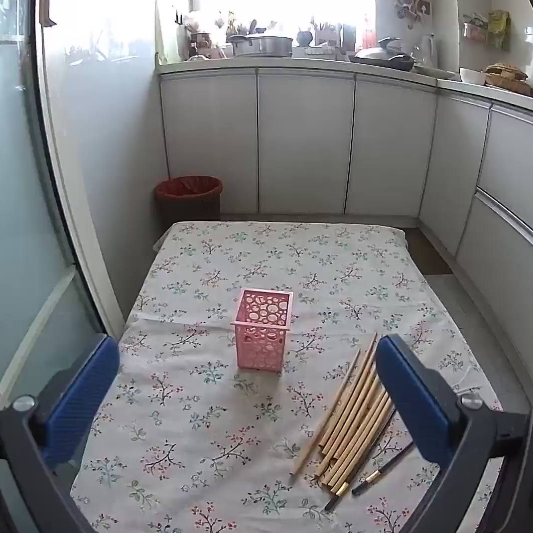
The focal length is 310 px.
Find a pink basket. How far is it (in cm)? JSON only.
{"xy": [258, 345], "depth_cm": 40.6}
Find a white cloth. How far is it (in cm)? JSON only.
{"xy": [194, 442], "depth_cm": 33.0}
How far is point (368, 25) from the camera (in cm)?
132.1
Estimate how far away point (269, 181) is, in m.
1.298
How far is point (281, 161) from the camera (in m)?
1.246
